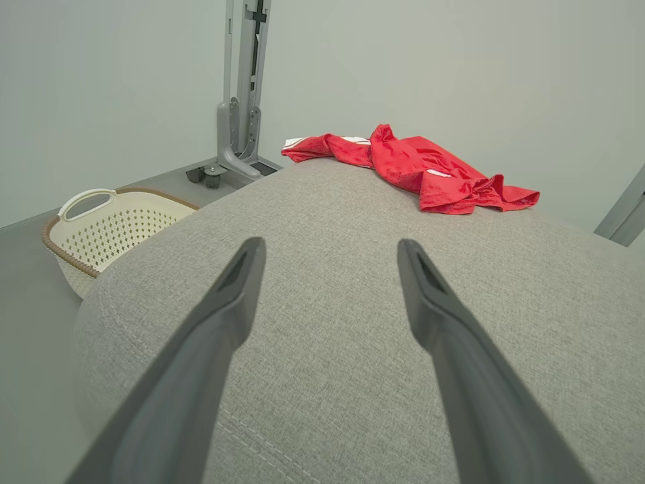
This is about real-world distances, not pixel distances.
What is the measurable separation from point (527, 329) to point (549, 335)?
0.019 meters

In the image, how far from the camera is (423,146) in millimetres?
566

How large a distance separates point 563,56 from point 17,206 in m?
1.107

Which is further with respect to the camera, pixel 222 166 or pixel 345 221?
pixel 222 166

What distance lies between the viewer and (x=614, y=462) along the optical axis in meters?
0.198

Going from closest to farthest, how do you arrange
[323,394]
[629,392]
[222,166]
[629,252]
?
1. [323,394]
2. [629,392]
3. [629,252]
4. [222,166]

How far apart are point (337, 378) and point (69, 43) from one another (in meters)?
0.734

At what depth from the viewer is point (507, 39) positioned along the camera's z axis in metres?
0.647

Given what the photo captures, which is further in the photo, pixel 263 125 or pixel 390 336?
pixel 263 125

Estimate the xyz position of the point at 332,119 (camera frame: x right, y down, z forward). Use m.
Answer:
(0.029, -0.349, 0.918)

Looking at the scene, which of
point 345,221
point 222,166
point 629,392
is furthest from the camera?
point 222,166

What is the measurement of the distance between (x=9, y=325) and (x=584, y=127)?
3.609 feet

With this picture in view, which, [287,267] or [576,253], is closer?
[287,267]

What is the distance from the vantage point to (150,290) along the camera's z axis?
25.4 centimetres

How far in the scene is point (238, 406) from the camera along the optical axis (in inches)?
7.96

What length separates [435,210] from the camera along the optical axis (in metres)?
0.391

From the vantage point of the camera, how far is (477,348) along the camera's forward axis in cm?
6.9

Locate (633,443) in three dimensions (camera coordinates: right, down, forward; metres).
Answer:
(0.204, 0.133, 0.207)

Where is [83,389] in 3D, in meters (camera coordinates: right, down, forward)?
(-0.179, 0.111, 0.241)

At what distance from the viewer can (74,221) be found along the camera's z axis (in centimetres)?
60.9

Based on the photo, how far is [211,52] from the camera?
2.670ft

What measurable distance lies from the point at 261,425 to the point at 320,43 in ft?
2.963

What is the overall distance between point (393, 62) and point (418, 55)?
62 mm
